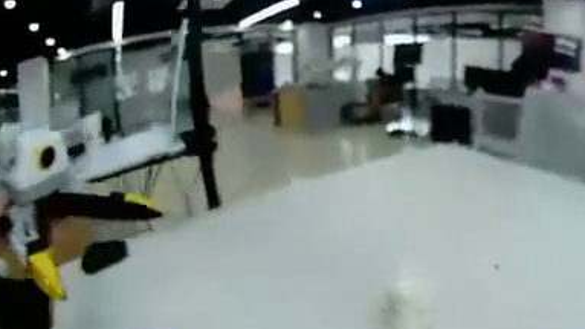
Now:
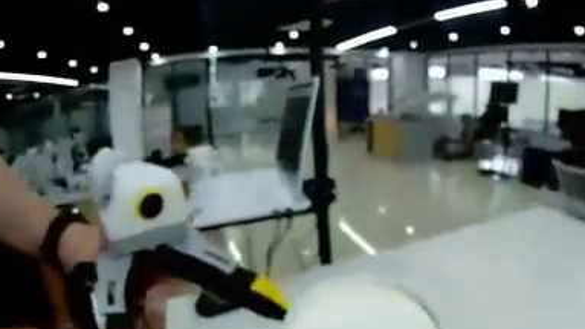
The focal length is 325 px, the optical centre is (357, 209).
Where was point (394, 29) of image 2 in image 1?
[297, 1]
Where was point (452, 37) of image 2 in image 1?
[356, 5]
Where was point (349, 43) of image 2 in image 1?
[251, 19]
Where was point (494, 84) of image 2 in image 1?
[398, 46]
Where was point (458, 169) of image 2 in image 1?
[368, 132]
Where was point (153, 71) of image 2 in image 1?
[60, 67]
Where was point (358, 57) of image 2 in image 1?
[261, 32]
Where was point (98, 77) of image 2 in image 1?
[8, 80]
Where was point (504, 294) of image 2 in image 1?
[396, 216]
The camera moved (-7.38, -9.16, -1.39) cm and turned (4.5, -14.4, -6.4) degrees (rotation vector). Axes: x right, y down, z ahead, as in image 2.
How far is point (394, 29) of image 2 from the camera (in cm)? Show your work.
In image 1: (297, 1)
Lens distortion: too large to triangulate
Depth ≈ 509.3 cm
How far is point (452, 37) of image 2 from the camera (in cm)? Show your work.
In image 1: (356, 5)
Lens distortion: too large to triangulate
Depth ≈ 498.4 cm
